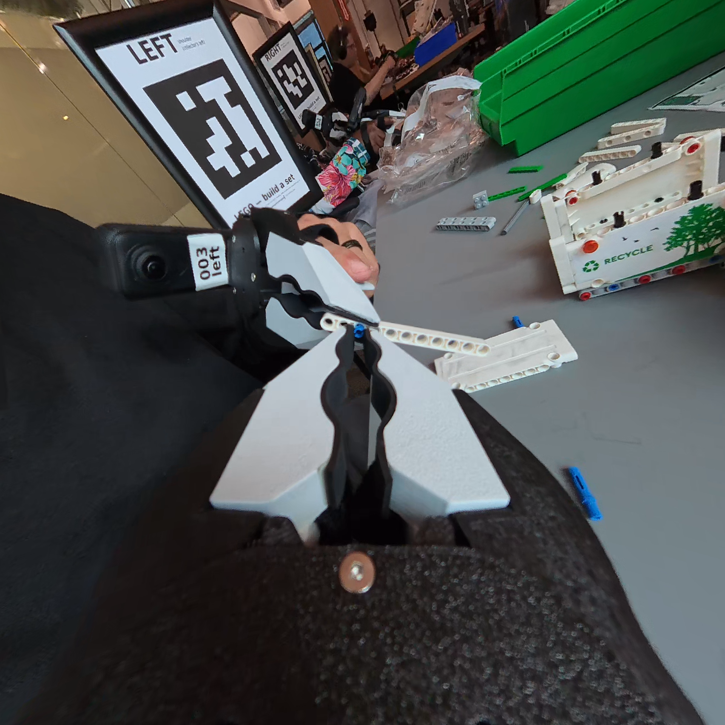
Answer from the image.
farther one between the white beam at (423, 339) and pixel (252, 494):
The white beam at (423, 339).
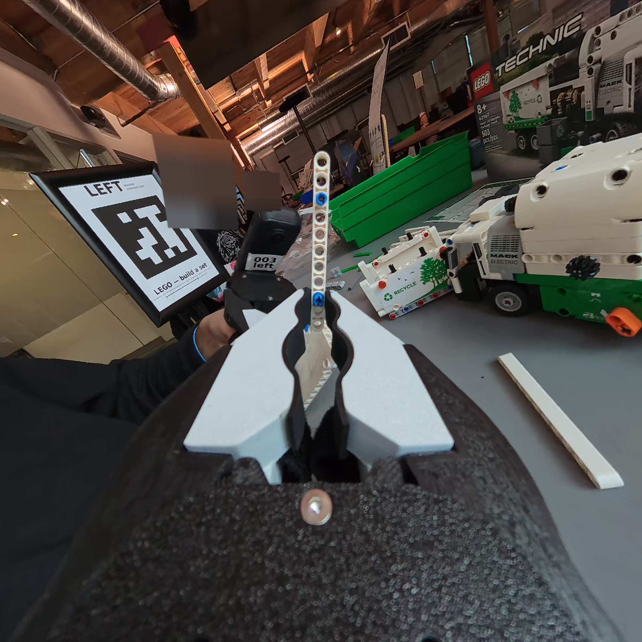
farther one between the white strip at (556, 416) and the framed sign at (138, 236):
The framed sign.
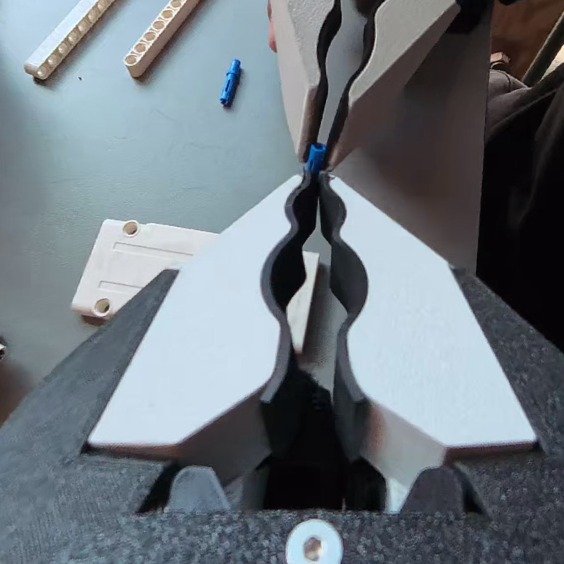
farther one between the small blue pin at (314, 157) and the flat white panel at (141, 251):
The flat white panel.
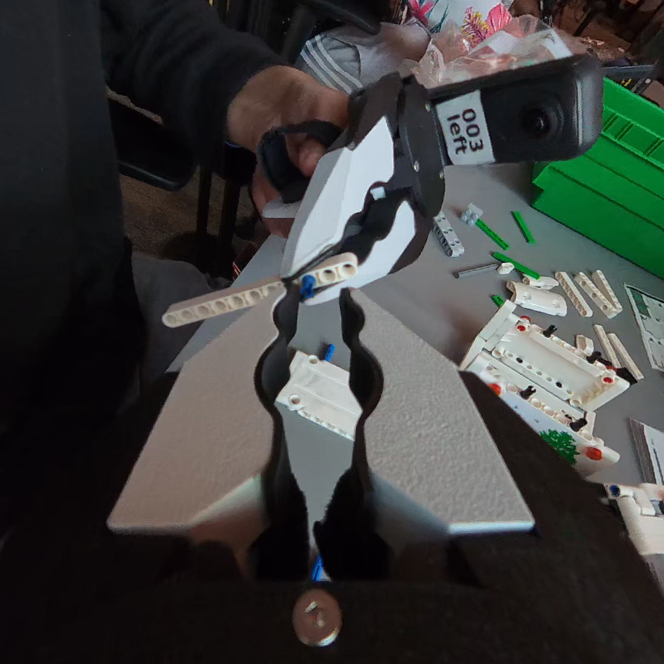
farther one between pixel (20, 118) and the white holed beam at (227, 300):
Pixel (20, 118).
